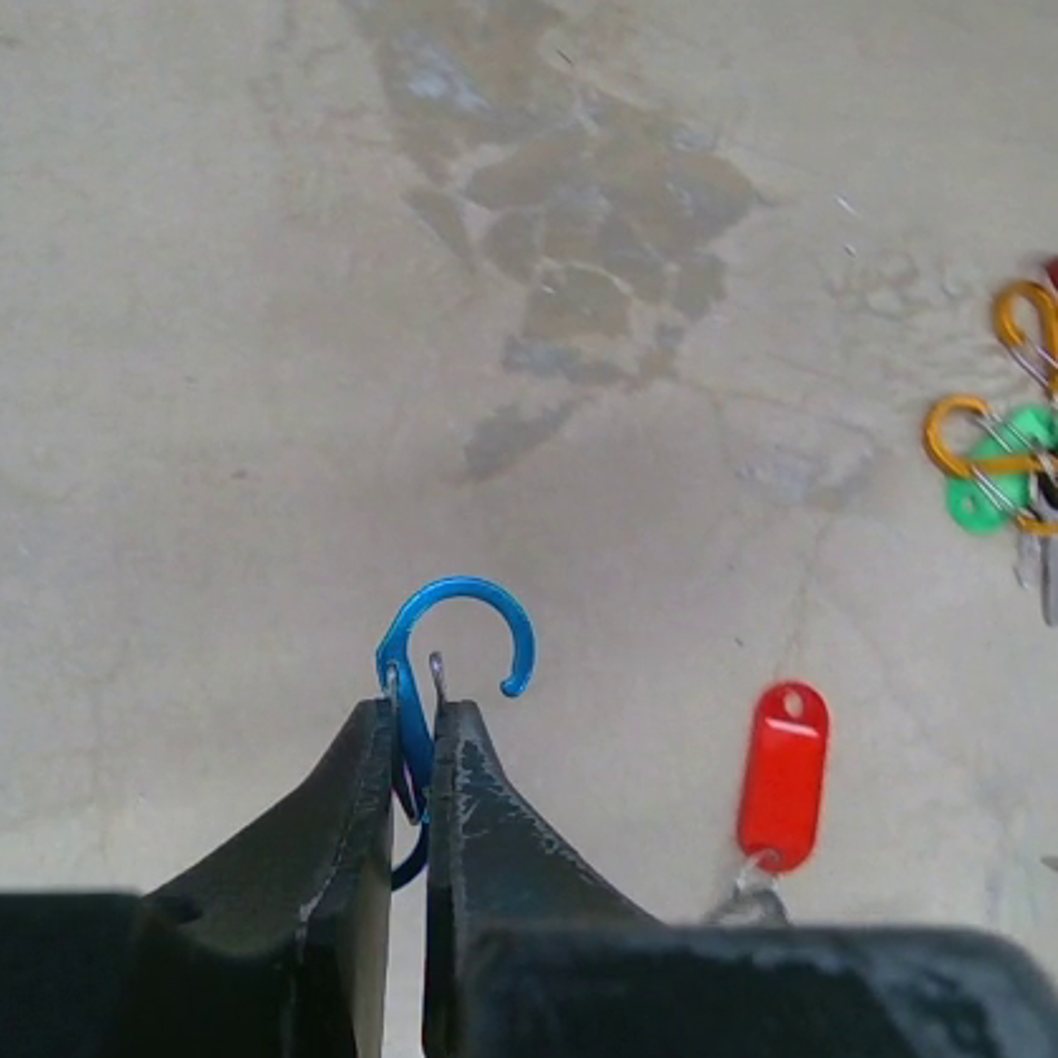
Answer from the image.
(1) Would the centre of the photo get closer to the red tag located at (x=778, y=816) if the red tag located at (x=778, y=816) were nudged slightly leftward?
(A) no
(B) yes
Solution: B
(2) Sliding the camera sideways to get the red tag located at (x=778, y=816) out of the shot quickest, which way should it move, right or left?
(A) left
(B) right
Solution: A
